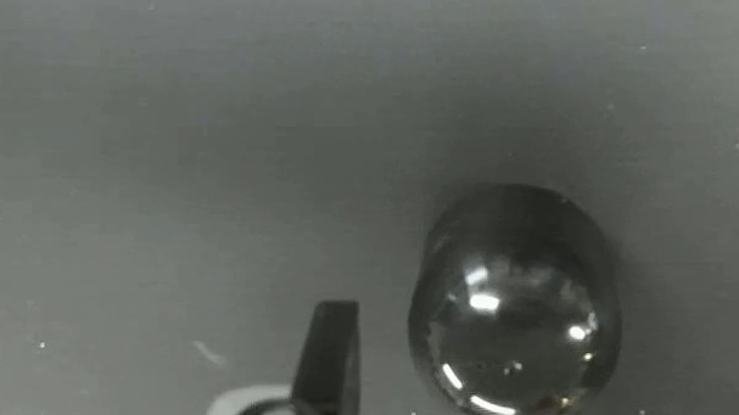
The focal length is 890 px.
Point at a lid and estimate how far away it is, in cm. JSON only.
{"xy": [515, 320], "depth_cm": 20.1}
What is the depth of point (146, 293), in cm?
26.5
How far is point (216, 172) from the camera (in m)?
0.248
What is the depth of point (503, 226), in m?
0.220
